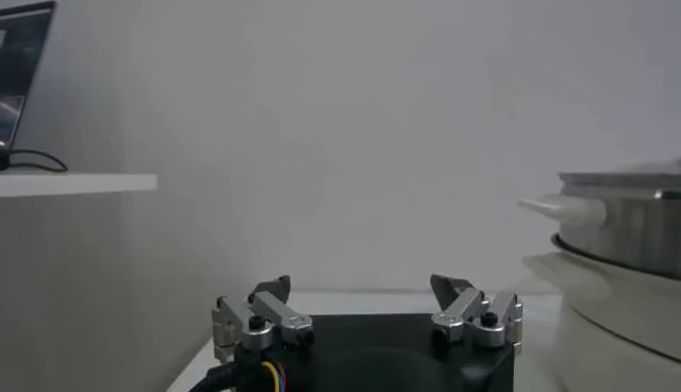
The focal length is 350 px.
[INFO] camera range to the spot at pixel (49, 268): 66 cm
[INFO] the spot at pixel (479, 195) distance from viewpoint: 63 cm
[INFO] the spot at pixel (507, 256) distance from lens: 64 cm
